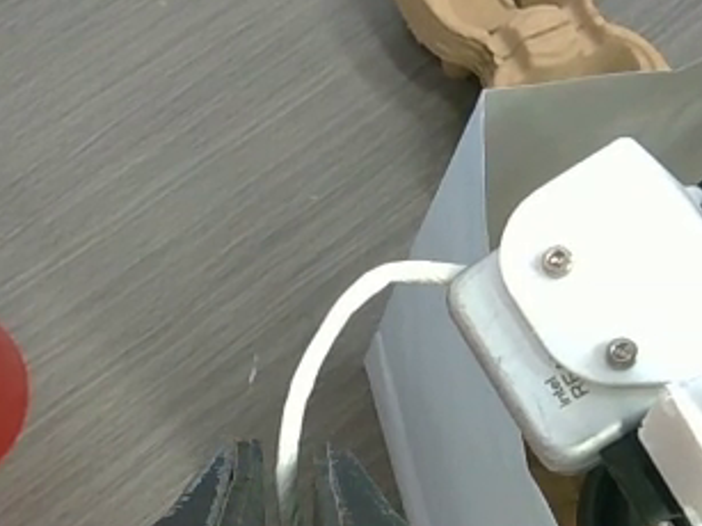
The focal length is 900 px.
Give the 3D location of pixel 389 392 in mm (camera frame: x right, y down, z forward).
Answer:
(20, 67, 460)

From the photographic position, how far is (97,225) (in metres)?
0.50

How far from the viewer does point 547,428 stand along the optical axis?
0.517 ft

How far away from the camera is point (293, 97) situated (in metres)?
0.55

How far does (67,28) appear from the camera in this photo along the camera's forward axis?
1.800 feet

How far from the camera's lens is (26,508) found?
0.44 m

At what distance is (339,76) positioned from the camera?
559 mm

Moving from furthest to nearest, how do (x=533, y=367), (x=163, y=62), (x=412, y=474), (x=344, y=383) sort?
(x=163, y=62)
(x=344, y=383)
(x=412, y=474)
(x=533, y=367)

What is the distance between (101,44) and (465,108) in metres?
0.22

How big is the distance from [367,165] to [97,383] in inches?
7.86

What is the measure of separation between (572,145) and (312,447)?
248 mm

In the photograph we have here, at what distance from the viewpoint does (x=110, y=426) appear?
459 millimetres

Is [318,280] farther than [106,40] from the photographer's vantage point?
No

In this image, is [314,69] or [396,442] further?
[314,69]

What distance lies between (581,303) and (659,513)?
3.8cm

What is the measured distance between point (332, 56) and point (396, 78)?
4.2 cm

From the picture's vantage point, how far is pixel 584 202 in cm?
16.7

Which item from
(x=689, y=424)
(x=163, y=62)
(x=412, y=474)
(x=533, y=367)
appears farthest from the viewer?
(x=163, y=62)

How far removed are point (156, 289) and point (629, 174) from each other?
36.2 centimetres

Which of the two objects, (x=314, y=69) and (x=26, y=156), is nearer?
(x=26, y=156)

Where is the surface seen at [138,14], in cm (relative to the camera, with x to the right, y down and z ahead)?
(-13.0, -15.1, 55.8)

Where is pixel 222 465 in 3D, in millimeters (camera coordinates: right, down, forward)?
(-18, 29, 126)

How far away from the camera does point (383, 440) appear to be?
47.4 cm
